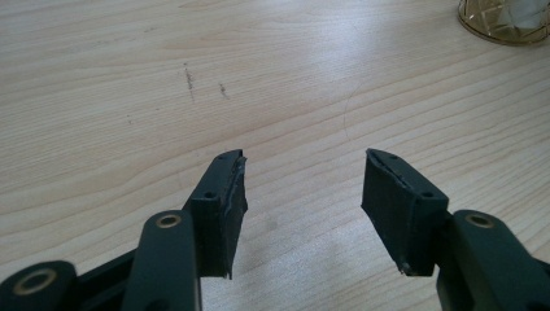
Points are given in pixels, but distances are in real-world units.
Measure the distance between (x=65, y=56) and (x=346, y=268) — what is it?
25.2 cm

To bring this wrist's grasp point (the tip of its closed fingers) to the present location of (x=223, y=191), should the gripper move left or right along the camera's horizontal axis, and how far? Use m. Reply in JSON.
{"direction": "left", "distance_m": 0.024}

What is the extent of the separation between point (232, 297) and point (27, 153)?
153 mm

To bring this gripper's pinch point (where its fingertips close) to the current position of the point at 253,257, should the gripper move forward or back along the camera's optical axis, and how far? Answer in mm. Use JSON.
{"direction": "forward", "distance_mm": 20}

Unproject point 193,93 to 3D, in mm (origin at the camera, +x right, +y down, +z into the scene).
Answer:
(-56, -42, 193)

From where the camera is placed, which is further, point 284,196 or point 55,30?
point 55,30

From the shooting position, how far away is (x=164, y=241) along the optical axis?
62mm

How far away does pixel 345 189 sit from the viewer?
0.152 meters

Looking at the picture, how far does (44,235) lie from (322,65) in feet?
0.644

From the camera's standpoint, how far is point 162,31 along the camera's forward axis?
23.3 cm

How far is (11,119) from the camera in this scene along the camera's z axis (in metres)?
0.184

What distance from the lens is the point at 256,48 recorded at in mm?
218

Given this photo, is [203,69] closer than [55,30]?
Yes

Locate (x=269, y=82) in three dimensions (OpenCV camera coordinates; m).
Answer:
(-0.004, -0.052, 0.198)

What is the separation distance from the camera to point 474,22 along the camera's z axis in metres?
0.220

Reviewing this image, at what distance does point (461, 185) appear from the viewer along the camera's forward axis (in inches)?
5.98

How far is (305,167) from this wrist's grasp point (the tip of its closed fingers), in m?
0.047

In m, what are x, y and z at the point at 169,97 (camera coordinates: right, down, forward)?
(-0.072, -0.040, 0.191)

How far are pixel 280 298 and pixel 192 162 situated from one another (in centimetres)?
8.7

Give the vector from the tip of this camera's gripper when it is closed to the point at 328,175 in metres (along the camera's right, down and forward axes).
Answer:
(0.020, 0.004, 0.043)

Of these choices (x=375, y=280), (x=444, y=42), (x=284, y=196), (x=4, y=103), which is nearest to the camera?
(x=375, y=280)

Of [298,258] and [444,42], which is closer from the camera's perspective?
[298,258]

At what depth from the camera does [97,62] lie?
0.213 metres

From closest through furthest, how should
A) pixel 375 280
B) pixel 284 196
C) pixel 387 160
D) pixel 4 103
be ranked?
pixel 387 160, pixel 375 280, pixel 284 196, pixel 4 103

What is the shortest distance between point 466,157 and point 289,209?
0.352 feet

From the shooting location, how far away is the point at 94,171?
0.161 meters

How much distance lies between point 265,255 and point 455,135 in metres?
0.134
